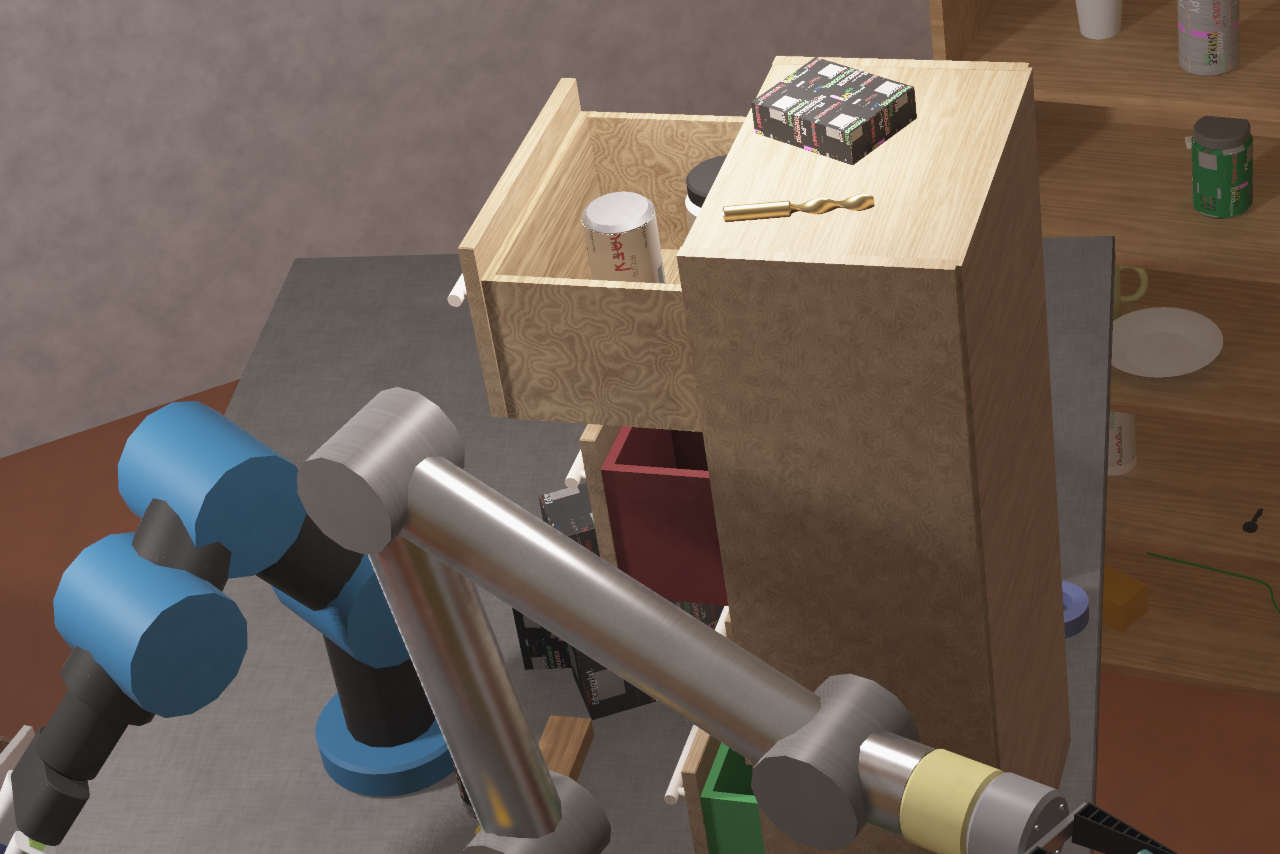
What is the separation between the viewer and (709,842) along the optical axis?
227.2 centimetres

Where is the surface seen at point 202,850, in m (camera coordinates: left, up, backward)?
(0.385, -0.373, -2.464)

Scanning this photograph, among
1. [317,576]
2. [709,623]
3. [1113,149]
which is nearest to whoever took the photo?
[317,576]

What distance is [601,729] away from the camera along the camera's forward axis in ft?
8.275

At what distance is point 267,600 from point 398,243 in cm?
204.3

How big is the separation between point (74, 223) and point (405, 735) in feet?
7.193

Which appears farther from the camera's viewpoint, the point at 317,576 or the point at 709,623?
the point at 709,623

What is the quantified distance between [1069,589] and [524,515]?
30.22 inches

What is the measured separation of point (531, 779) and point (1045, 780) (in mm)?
466

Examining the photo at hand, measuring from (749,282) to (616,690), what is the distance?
2.350 ft

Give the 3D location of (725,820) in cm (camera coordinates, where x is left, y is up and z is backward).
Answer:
(-6.9, -31.6, -225.1)

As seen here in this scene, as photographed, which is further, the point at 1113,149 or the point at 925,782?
the point at 1113,149

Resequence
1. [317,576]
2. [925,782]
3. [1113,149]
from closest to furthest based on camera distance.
1. [925,782]
2. [317,576]
3. [1113,149]

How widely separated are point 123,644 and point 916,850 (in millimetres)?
635

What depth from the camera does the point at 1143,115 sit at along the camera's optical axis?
144.73 inches

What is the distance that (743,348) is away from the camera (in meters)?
1.931

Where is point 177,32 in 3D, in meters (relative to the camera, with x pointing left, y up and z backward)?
(0.722, 0.616, -4.373)

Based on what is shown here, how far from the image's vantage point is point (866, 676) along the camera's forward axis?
2.084m

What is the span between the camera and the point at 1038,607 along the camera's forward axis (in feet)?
7.298

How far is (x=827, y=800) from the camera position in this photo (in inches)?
74.15

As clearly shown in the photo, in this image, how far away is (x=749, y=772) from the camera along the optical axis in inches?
92.54

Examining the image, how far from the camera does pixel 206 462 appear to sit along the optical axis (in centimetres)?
222.1
